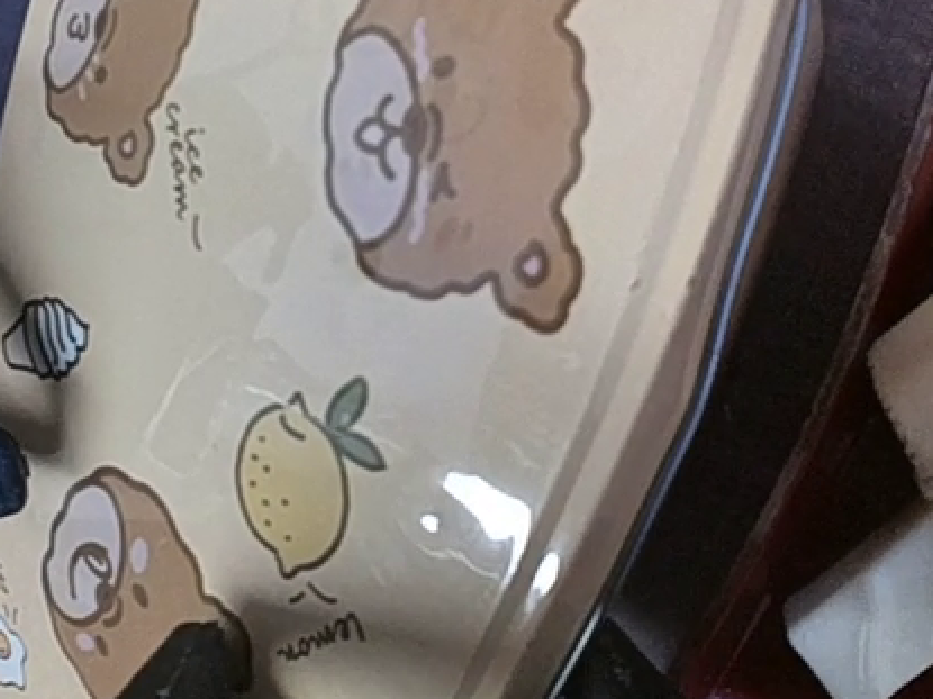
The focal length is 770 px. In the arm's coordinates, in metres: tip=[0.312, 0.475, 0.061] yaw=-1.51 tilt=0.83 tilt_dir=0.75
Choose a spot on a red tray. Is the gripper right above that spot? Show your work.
Red tray: pixel (844, 475)
Going straight down, the gripper lands at: (394, 659)
Offset right in the image ≈ 0.055 m
Offset up in the image ≈ 0.021 m
Image right, in the arm's axes = (cos(yaw), sin(yaw)) = (cos(-1.51), sin(-1.51)) = (0.061, -0.998)
Image up, in the arm's axes = (-sin(yaw), cos(yaw)) = (0.998, 0.061)
Move = offset right * image right + offset up * image up = 0.055 * (0.061, -0.998) + 0.021 * (0.998, 0.061) = (0.024, -0.054) m
Target = tip + move = (0.312, 0.475) + (0.024, -0.054) = (0.336, 0.421) m
Distance to move = sqrt(0.024^2 + (-0.054)^2) = 0.059 m
Lined up (within 0.02 m)? 0.059 >= 0.02, so no
